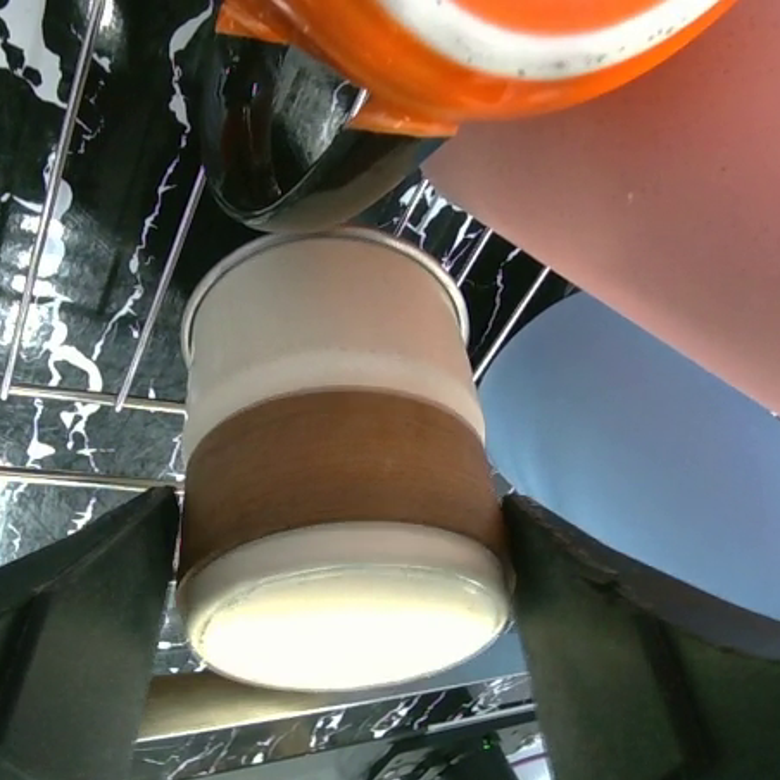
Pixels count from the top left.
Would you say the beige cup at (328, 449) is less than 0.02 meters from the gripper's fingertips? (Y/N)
N
